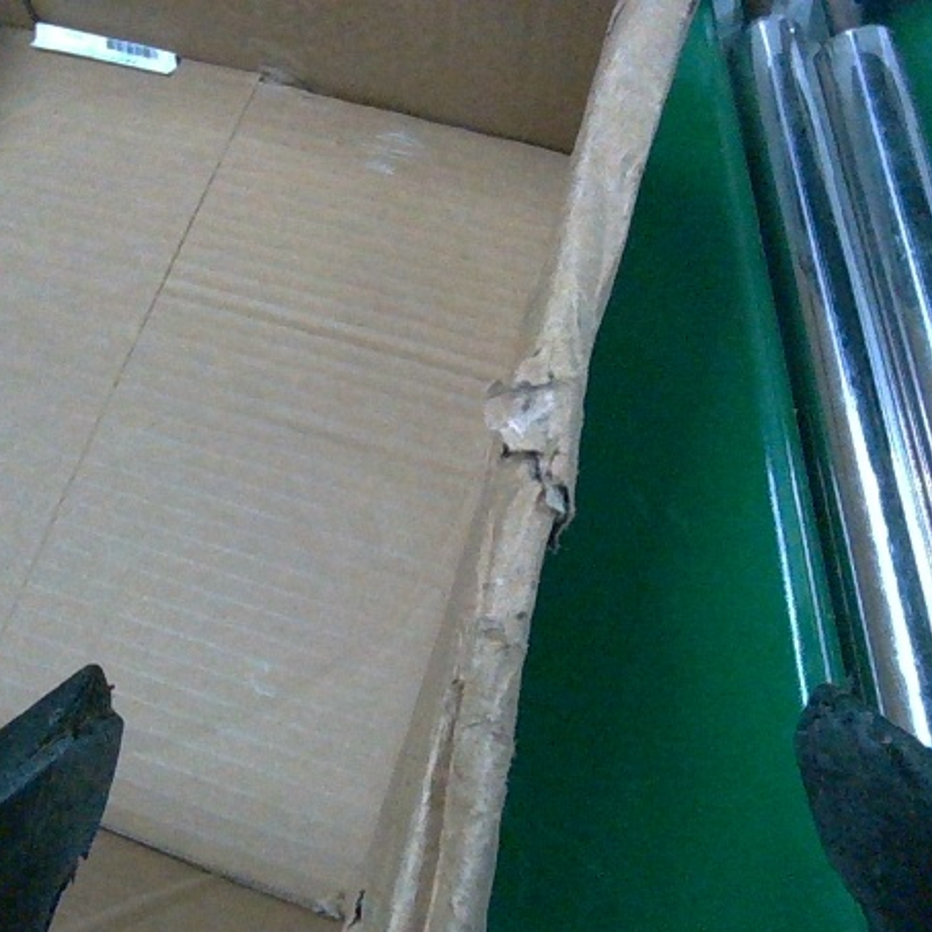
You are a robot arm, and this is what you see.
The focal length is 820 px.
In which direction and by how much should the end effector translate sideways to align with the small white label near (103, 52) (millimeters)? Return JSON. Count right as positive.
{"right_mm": -136}
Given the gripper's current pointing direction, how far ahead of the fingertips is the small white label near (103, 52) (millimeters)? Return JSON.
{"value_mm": 336}
